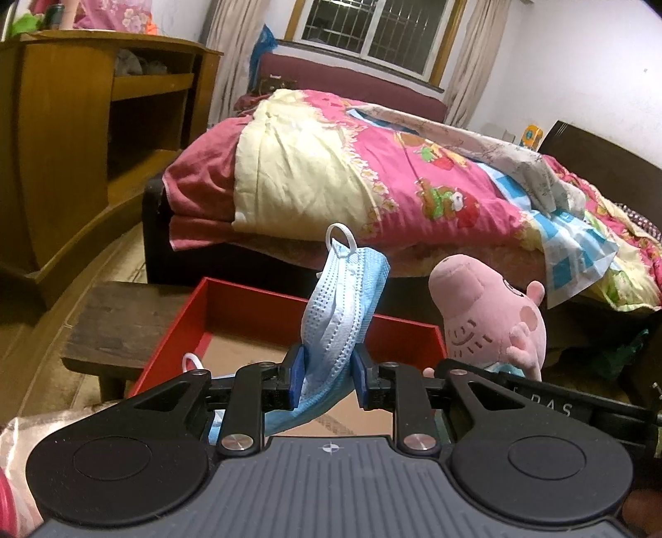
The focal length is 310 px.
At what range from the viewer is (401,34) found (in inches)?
85.98

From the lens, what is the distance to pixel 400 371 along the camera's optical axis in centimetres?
9.9

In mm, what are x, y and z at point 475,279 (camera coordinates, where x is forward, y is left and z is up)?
(178, -90, 0)

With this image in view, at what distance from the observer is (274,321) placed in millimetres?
347

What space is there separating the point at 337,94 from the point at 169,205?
2359 mm

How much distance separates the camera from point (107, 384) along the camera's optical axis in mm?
282

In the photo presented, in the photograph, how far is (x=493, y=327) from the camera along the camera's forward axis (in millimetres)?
161

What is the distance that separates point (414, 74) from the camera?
7.774ft

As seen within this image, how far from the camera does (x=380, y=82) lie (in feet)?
7.26

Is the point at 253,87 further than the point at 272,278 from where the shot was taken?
Yes

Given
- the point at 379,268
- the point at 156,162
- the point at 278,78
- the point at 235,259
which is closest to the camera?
the point at 379,268

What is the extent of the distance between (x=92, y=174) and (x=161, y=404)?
805 millimetres

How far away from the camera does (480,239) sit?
42.6cm

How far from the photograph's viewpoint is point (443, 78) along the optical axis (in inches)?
91.72

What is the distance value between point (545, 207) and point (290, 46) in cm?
252.3

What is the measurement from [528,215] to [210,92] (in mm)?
1499

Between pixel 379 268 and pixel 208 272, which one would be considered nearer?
pixel 379 268

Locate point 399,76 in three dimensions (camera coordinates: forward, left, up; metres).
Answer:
(2.319, -0.625, 1.837)

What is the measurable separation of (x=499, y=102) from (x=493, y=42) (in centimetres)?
64.9

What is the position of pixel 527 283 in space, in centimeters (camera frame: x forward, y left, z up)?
(50.4, -37.7, -0.7)

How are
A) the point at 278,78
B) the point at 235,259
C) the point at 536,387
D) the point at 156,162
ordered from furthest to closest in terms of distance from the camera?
the point at 278,78 → the point at 156,162 → the point at 235,259 → the point at 536,387

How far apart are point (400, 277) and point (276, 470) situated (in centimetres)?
42.0

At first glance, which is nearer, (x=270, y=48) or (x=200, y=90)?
(x=200, y=90)
